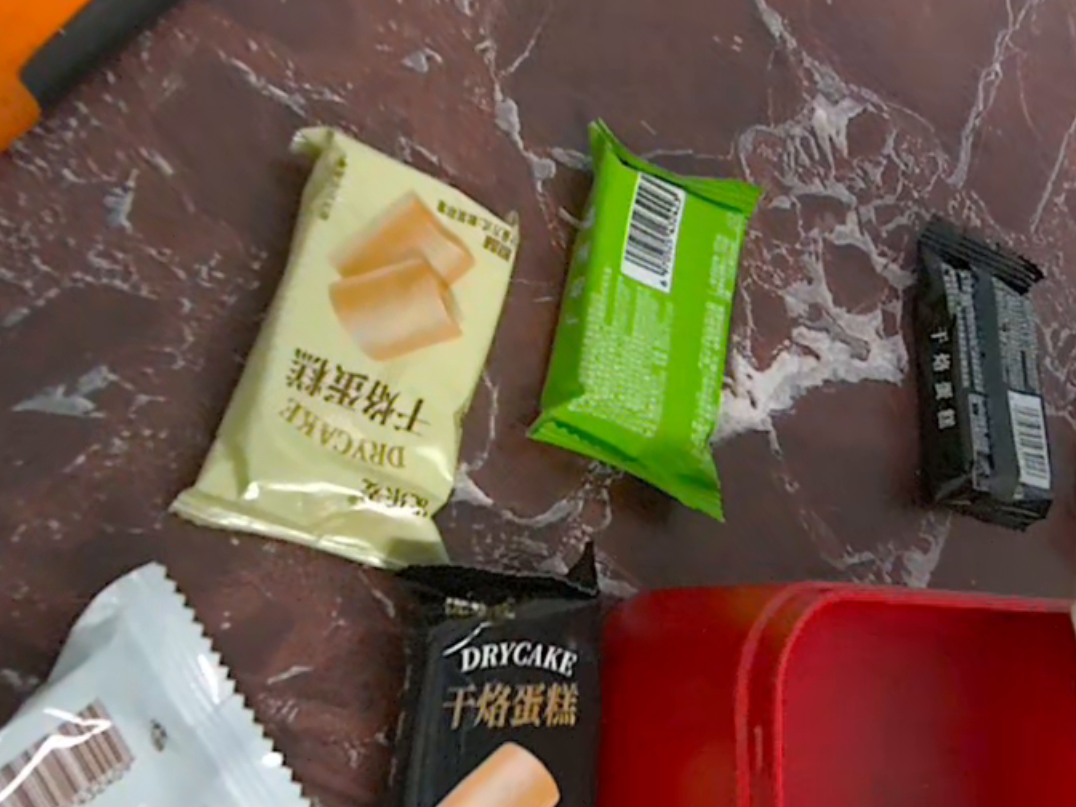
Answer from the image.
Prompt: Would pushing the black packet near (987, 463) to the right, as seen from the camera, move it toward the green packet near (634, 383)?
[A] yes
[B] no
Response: [B] no

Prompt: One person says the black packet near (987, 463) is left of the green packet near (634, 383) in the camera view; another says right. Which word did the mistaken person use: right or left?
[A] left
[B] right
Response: [A] left

